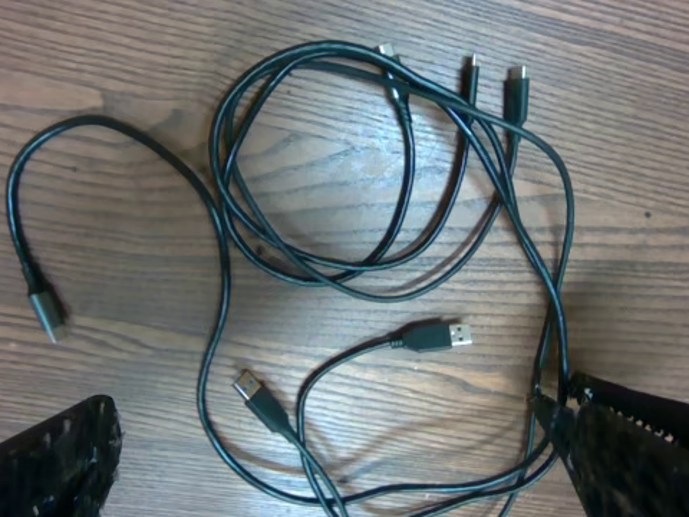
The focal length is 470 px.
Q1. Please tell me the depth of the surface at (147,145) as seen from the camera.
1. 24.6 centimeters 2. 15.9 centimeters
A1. 1

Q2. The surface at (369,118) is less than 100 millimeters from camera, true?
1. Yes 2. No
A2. 2

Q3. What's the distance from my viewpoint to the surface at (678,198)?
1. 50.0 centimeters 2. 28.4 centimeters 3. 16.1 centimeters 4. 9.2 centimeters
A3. 2

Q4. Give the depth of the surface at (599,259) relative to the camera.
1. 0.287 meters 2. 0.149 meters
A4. 1

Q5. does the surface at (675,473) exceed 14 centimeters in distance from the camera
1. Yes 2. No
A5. 2

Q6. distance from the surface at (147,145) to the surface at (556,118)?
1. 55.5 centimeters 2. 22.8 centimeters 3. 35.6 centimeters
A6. 2

